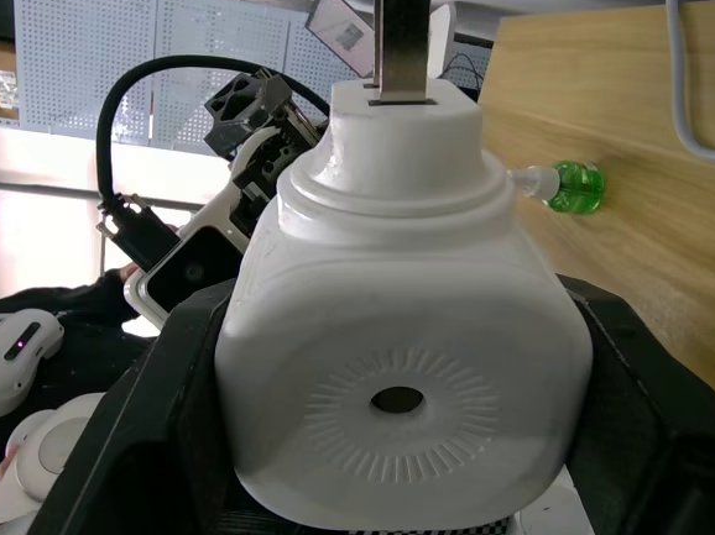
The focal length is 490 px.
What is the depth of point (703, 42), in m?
0.361
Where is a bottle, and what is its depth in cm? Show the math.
Pixel: (570, 188)
Edge pixels: (557, 162), (557, 210)
Size in pixels = 210 - 162 = 48 px
True size ≈ 4.4 cm
Distance from the camera = focal length * true size / size in pixels = 490 * 4.4 / 48 = 44.9 cm
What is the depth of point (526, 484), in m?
0.079
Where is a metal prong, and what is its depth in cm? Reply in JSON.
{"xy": [400, 84], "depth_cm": 7.2}
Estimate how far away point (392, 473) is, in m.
0.080
